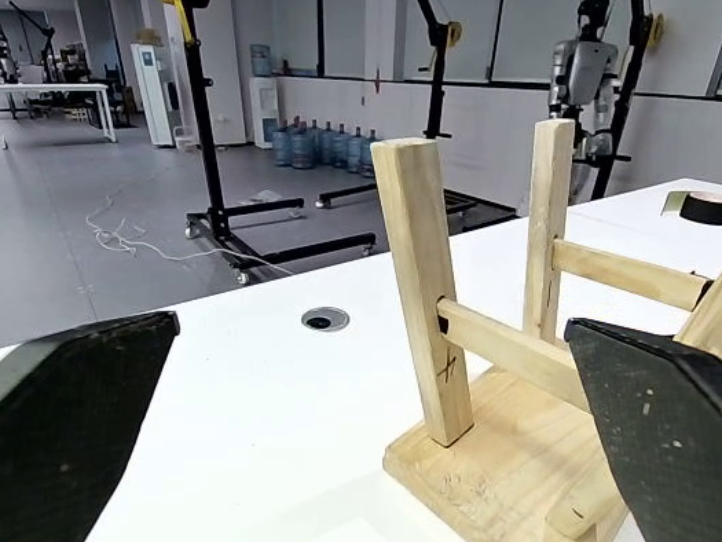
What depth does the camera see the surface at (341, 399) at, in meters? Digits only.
0.378
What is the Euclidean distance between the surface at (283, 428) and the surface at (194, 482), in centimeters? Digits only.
7.4
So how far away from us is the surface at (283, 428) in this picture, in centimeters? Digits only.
34.6
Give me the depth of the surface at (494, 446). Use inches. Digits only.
11.5
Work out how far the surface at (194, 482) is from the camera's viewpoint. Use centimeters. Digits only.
30.1
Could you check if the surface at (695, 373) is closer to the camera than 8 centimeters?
Yes
